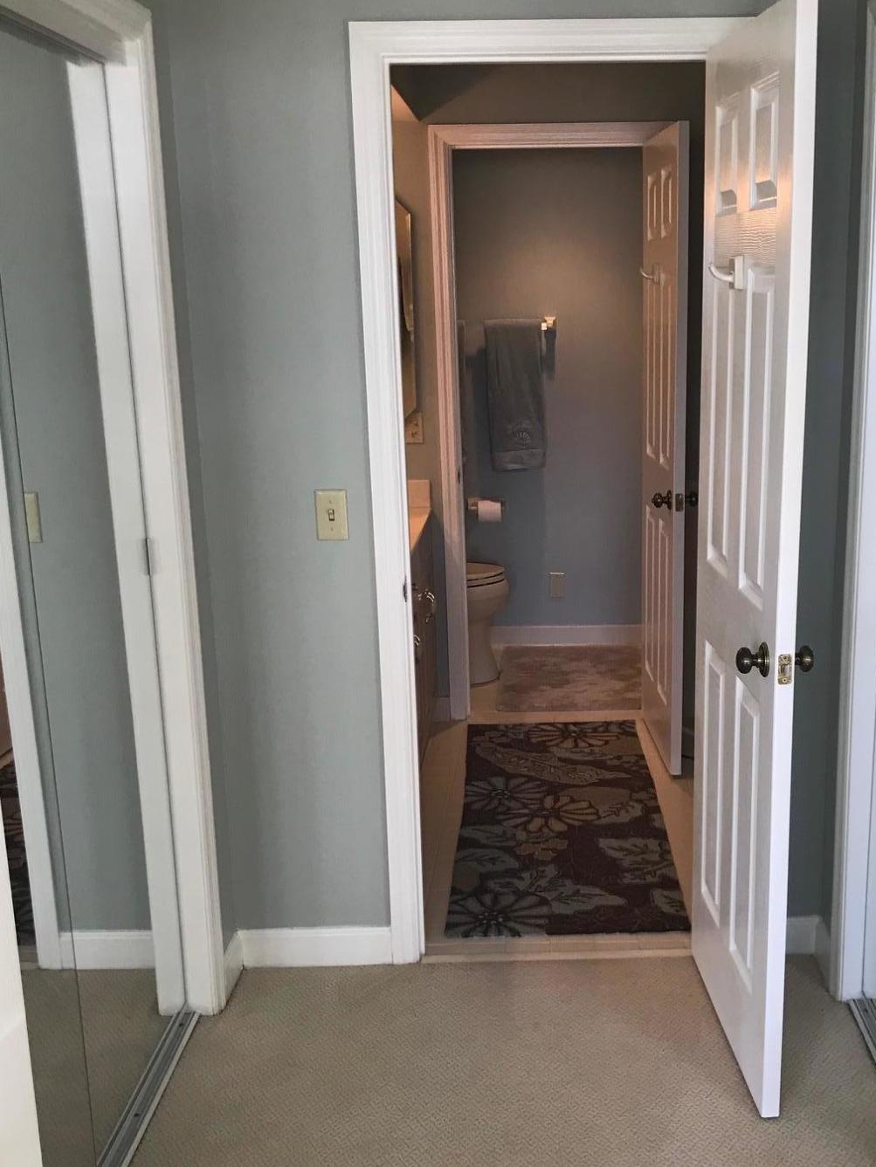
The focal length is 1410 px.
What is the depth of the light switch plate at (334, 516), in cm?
316.2
